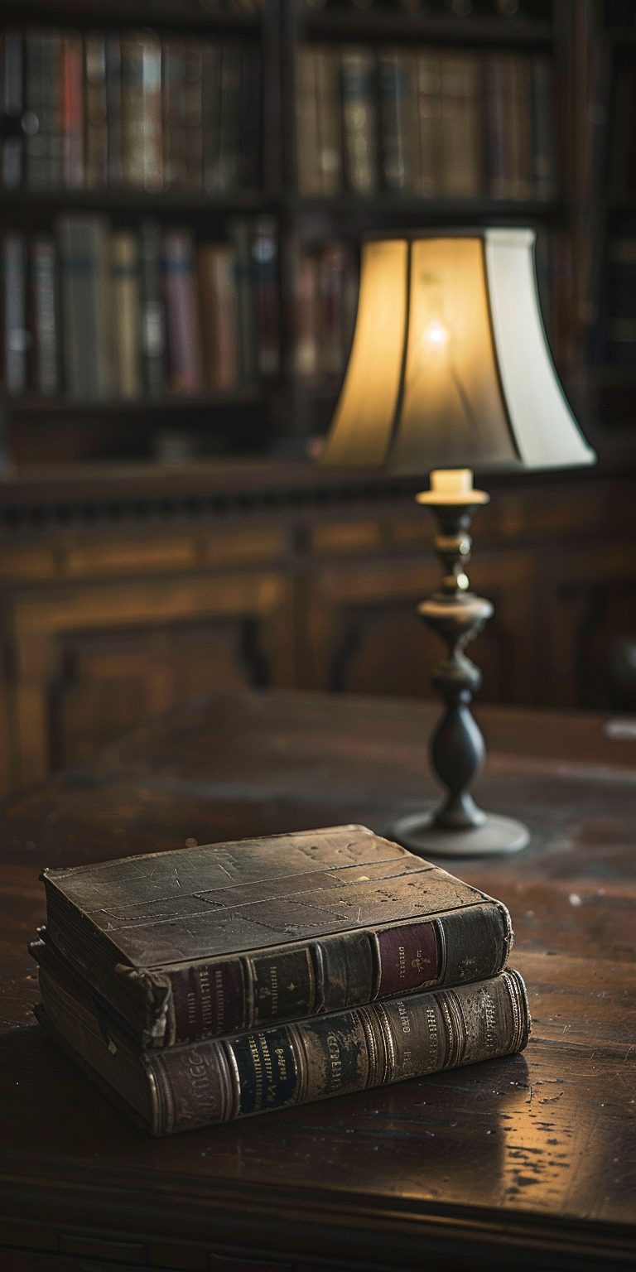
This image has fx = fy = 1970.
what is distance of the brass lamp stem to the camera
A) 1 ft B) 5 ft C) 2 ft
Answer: B)
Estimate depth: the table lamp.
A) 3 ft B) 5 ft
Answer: B)
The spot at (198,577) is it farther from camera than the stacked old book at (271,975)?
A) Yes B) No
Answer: A)
